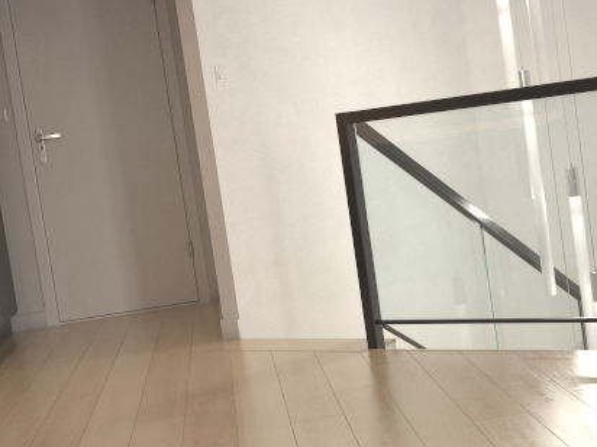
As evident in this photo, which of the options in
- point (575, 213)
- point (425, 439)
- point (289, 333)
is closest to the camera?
point (425, 439)

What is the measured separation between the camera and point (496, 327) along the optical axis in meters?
6.12

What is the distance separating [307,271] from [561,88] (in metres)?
2.25

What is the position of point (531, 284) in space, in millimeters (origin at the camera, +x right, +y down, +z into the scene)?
(889, 233, 4871)

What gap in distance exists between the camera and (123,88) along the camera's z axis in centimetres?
764

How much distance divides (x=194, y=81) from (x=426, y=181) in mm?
1505

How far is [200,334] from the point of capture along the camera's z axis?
21.3 feet

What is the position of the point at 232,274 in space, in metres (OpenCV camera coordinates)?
(-0.31, 0.24, 6.16)

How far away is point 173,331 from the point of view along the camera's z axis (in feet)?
22.1

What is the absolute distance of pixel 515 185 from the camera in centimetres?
485

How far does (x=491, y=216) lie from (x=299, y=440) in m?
1.38

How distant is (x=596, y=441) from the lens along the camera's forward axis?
3.50m

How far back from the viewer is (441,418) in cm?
403

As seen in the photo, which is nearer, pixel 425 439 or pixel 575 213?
pixel 425 439

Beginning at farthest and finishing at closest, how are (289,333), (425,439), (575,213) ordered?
(289,333) → (575,213) → (425,439)

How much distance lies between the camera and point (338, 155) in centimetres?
680

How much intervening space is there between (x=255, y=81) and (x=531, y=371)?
95.7 inches

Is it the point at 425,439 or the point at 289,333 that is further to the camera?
the point at 289,333

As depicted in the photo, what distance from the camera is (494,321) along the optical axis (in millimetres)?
4996

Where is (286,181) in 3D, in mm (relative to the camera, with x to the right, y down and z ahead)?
(-60, -211, 6476)

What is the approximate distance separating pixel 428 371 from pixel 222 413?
79cm

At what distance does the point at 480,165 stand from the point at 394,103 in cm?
230
